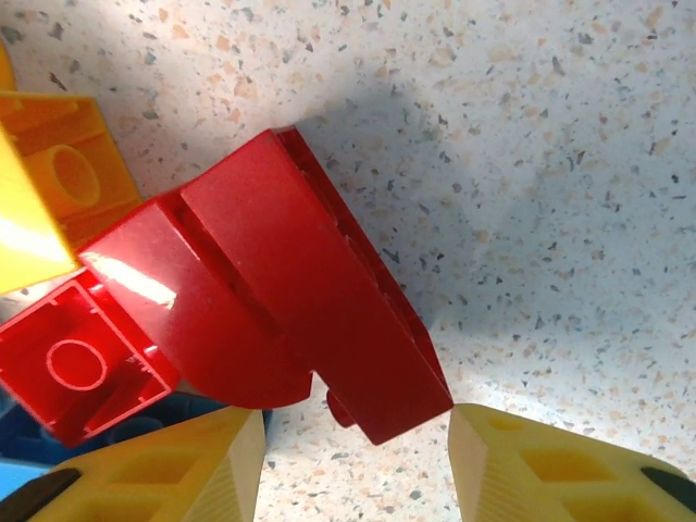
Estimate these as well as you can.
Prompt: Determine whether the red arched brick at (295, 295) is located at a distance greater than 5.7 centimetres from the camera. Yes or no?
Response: yes

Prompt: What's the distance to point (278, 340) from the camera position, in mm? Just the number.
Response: 82

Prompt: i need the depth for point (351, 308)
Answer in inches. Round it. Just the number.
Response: 3

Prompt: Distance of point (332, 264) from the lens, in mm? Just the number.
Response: 76

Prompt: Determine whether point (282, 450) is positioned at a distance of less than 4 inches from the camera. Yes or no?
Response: no

